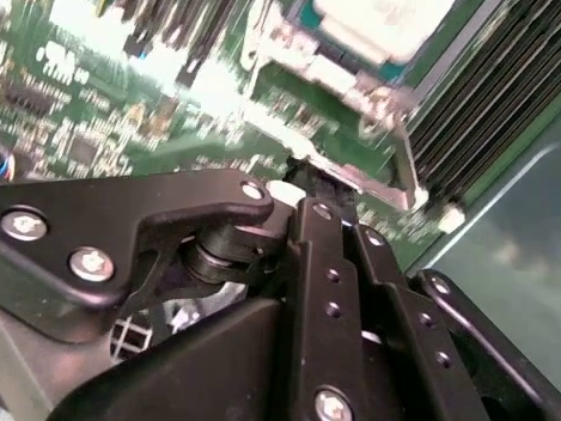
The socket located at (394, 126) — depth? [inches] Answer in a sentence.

The camera depth at the socket located at (394, 126) is 7.8 in.

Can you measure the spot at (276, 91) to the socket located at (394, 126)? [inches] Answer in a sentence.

The distance separating the spot at (276, 91) and the socket located at (394, 126) is roughly 2.0 in.

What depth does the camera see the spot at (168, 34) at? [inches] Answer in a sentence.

The depth of the spot at (168, 34) is 6.8 in.

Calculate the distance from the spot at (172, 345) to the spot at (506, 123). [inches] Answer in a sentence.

Between the spot at (172, 345) and the spot at (506, 123), the distance is 6.9 in.

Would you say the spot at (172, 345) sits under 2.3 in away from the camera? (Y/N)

N

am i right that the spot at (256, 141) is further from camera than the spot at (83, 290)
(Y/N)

Y

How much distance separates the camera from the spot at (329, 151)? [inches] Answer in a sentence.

The z-distance from the camera to the spot at (329, 151) is 8.1 in.

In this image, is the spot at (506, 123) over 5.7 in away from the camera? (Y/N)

Y

